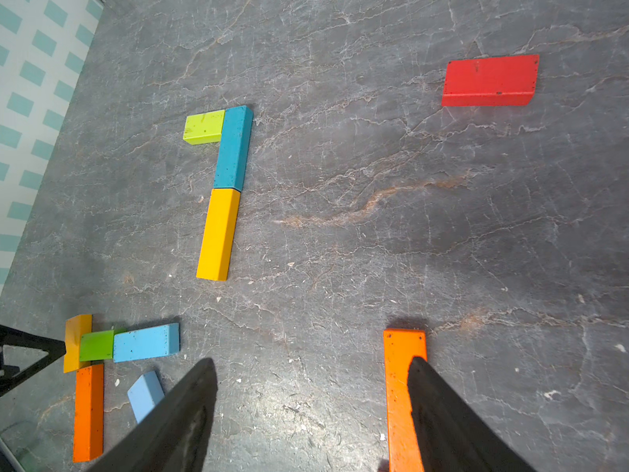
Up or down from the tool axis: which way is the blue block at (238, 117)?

up

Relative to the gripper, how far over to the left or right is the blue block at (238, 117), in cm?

8.5 centimeters left

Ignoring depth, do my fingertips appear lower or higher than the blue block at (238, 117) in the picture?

lower

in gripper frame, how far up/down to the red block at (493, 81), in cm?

9.2 centimeters up

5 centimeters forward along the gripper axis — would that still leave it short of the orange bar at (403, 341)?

yes

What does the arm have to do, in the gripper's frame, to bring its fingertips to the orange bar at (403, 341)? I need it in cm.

6.5 centimeters right, then 6.5 centimeters down, then 7.5 centimeters forward

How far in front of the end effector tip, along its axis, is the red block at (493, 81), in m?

0.165 meters

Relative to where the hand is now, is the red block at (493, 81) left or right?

right

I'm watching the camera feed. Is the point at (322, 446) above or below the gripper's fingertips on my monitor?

below

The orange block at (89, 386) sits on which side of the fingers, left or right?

left

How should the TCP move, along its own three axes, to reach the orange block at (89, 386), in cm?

26.2 centimeters left, then 20.3 centimeters down, then 13.4 centimeters forward

